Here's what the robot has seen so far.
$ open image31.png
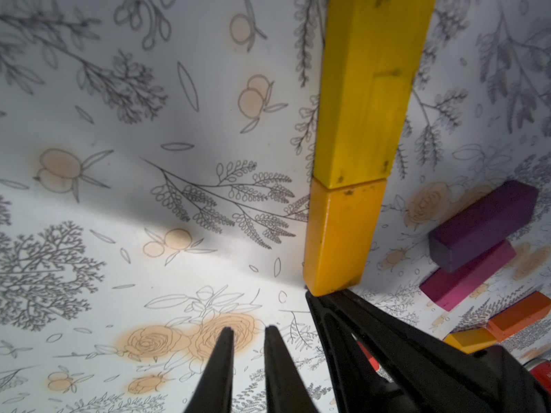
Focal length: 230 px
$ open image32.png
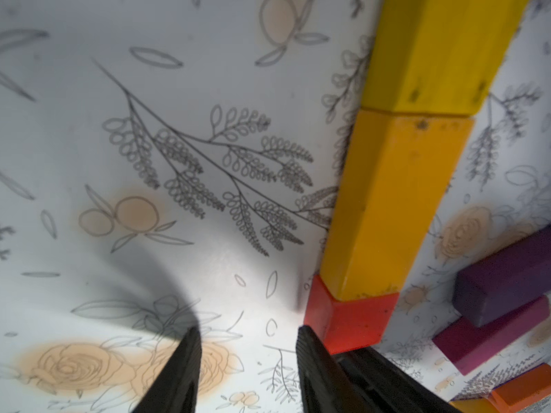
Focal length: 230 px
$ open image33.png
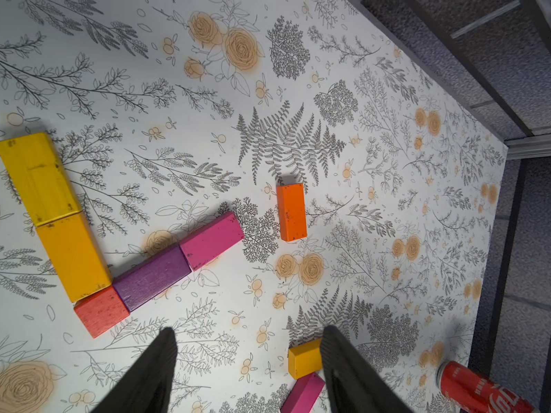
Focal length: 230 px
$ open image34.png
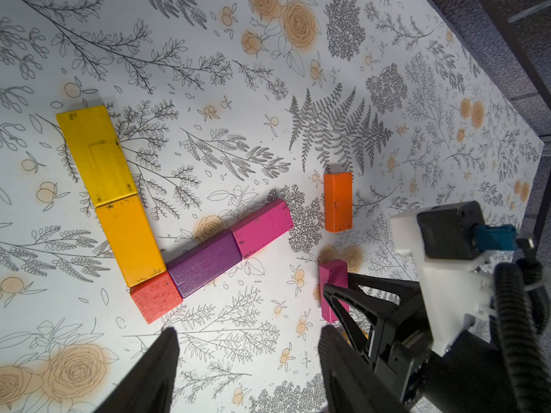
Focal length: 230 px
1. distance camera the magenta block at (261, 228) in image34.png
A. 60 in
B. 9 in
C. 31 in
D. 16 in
B.
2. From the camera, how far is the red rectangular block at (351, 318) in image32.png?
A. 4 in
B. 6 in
A.
